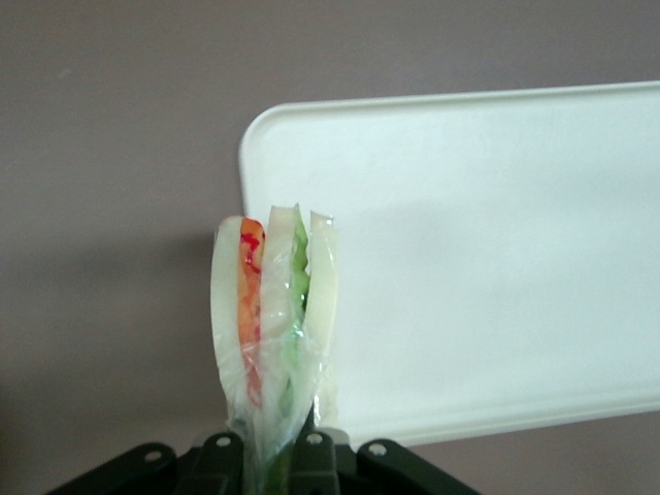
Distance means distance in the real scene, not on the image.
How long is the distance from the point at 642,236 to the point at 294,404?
339 mm

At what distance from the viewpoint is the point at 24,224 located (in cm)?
27.8

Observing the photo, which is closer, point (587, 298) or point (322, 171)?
point (322, 171)

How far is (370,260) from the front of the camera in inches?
11.96

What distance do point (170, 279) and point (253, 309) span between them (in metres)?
0.18

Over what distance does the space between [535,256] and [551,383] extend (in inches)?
4.42

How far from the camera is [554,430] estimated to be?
0.34 meters

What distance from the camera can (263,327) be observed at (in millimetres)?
132

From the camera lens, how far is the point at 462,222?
12.10 inches

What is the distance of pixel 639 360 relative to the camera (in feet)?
1.12

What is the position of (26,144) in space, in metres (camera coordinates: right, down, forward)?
(-0.208, -0.073, 0.270)

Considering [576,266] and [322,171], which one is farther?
[576,266]

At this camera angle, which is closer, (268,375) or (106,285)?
(268,375)

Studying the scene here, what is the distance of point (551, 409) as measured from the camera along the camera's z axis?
341 millimetres

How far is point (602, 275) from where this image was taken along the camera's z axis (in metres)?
0.33

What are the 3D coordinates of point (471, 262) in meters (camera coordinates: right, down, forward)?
(0.109, 0.008, 0.313)

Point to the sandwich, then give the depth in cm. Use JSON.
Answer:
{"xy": [274, 321], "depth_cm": 13.3}

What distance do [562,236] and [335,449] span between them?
0.28m
